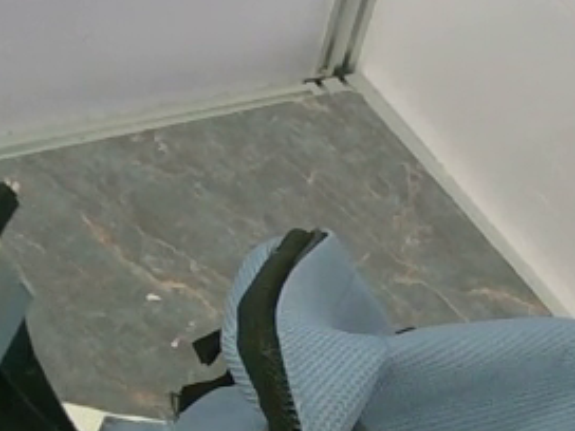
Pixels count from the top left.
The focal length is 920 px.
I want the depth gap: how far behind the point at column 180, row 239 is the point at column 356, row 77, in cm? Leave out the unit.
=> 23.6
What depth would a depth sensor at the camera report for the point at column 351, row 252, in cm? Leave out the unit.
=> 80.0
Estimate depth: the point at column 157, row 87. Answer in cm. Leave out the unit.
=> 90.2
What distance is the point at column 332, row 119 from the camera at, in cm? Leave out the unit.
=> 93.2
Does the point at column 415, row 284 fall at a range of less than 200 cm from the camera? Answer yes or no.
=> Yes
